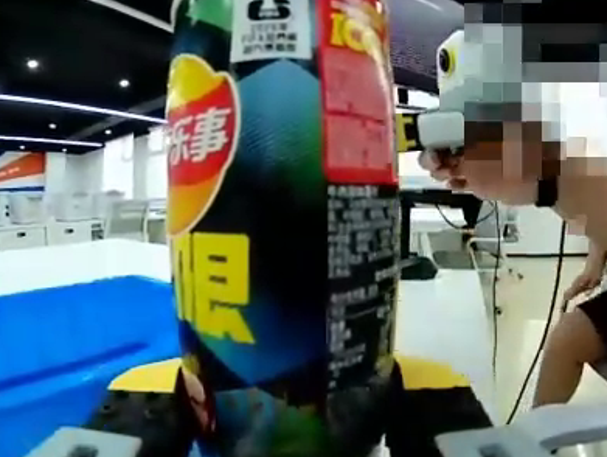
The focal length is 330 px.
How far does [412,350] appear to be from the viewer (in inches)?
11.51

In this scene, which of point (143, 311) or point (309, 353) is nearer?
point (309, 353)

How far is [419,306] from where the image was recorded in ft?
1.36

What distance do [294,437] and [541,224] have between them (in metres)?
4.56

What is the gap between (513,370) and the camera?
1.33 meters

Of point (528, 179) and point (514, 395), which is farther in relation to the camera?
point (514, 395)

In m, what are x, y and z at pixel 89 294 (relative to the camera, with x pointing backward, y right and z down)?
(-0.237, -0.185, 0.061)

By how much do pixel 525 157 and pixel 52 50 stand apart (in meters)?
4.37

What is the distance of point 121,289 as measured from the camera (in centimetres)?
26.6

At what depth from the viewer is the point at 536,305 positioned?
82.38 inches

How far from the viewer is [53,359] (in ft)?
0.65

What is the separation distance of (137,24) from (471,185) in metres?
3.67

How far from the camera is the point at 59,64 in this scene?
2.88 metres

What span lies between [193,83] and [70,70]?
186.11 inches

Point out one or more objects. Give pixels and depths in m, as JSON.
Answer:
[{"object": "upright chip can", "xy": [286, 247], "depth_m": 0.067}]

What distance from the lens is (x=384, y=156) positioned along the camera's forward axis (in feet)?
0.25

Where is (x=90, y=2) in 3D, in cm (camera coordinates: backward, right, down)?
(-203.0, -199.7, -209.7)

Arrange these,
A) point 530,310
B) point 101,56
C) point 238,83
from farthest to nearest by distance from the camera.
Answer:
1. point 101,56
2. point 530,310
3. point 238,83
